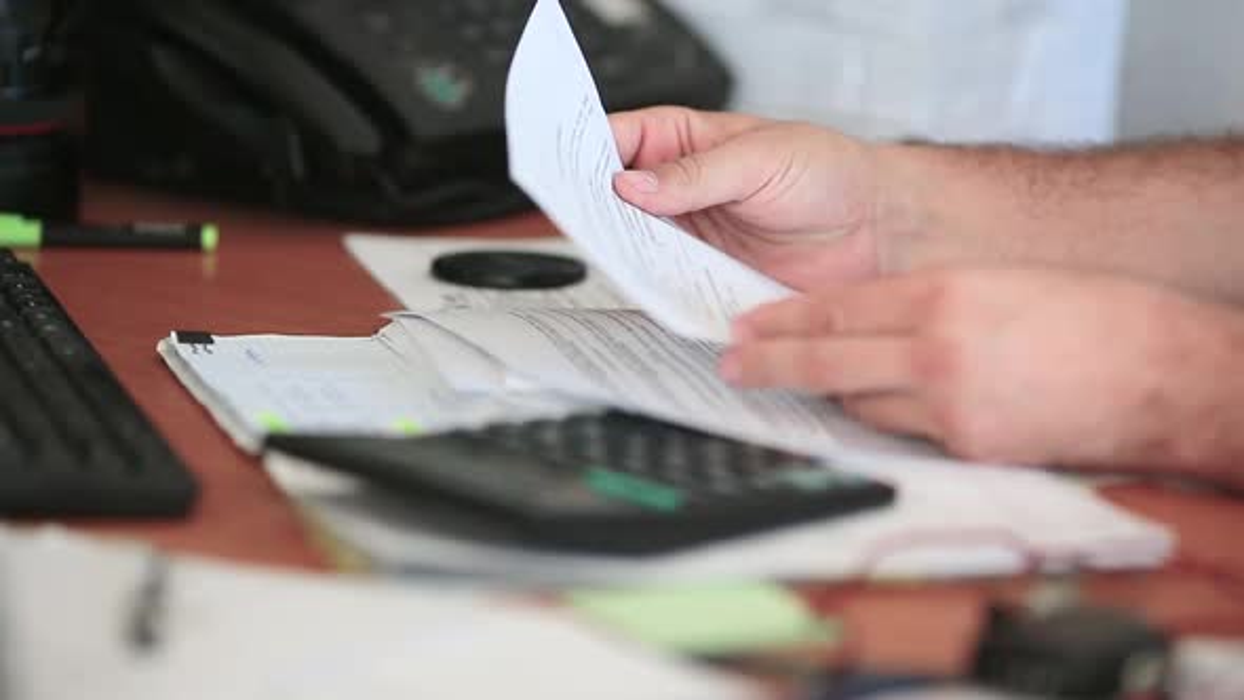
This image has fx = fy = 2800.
Tell me how far into the scene the black calculator sits, measured from the camera. Answer in m. A rough figure will do.
around 0.79 m
the camera and the green sticky note less than 2 m apart?
yes
Measured from the camera, is the white paper sheet at 833,547 farther than the document page at 658,378?
no
Give me the depth of the spot at 741,154. Answer in m. A rough figure will do.
around 1.09 m
Quick one: the spot at 323,601 or the spot at 407,123, which is farther out from the camera?
the spot at 407,123
